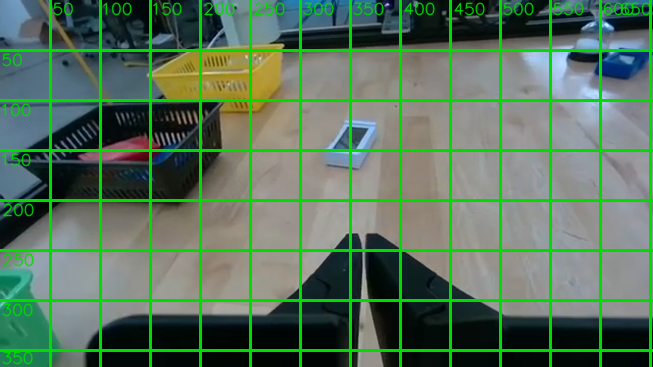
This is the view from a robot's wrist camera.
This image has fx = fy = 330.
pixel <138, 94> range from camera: 260.5 centimeters.
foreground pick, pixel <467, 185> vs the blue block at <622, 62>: Pixel <467, 185>.
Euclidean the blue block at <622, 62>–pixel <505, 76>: 12.3 centimeters.
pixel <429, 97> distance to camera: 40.7 centimeters.
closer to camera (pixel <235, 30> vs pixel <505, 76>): Pixel <505, 76>.
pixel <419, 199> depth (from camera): 26.3 centimeters.
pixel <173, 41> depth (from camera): 329.0 centimeters.
